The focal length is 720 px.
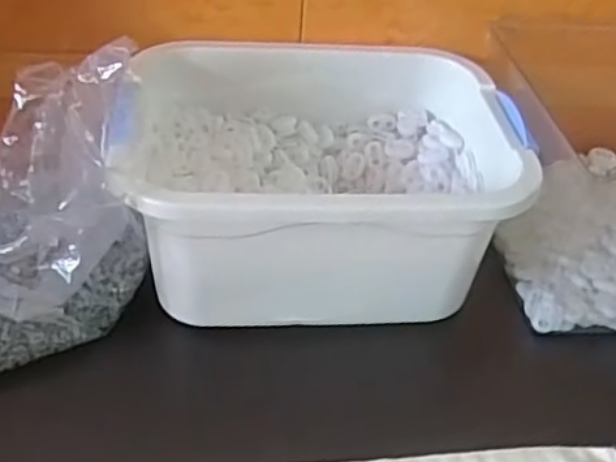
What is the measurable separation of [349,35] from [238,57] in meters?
0.084

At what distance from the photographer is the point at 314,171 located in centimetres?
54.0

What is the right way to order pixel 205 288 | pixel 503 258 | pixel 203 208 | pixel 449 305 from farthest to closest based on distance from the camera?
1. pixel 503 258
2. pixel 449 305
3. pixel 205 288
4. pixel 203 208

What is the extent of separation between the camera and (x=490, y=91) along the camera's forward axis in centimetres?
50.6

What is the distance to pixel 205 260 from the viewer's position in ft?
1.406

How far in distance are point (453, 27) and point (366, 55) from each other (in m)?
0.068

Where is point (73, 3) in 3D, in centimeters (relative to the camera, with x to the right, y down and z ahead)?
(-16.5, -16.0, 51.4)

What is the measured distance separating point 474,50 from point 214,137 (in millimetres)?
207

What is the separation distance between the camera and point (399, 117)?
0.556 m

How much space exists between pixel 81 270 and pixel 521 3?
365mm

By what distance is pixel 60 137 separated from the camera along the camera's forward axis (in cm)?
42.8

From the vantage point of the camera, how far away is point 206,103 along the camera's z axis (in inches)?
21.00

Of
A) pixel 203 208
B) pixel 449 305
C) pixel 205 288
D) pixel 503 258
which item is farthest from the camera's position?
pixel 503 258

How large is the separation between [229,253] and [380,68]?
0.209 metres

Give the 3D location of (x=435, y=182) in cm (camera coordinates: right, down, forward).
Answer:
(8.9, -3.3, 50.6)

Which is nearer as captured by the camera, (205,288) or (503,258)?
(205,288)

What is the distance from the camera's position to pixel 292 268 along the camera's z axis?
0.443 m

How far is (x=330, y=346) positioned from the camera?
1.732 feet

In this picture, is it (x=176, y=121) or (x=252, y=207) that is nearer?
(x=252, y=207)

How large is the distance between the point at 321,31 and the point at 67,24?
18.3 cm

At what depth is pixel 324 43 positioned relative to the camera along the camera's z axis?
0.543 meters

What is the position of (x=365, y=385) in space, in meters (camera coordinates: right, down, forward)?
(0.042, 0.114, 0.532)

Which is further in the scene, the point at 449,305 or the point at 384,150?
the point at 384,150
